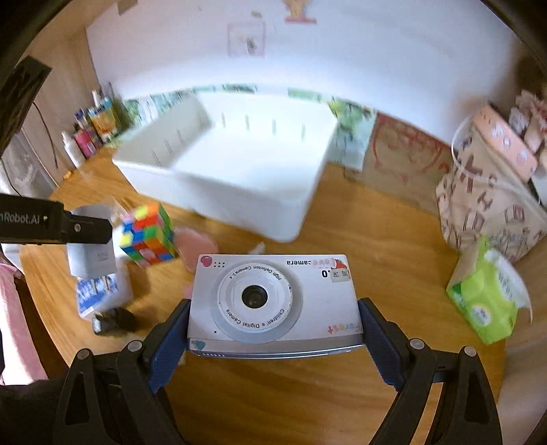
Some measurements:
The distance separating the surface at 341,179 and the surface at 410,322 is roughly 9.2 inches.
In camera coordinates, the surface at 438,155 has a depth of 10.7 inches.
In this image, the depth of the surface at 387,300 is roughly 8.5 inches.
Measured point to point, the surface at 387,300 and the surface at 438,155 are 10.9 inches apart.
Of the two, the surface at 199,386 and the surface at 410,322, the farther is the surface at 410,322.
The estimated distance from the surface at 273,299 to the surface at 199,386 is 6.4 inches.
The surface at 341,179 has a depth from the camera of 12.5 inches.
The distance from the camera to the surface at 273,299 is 3.6 inches.
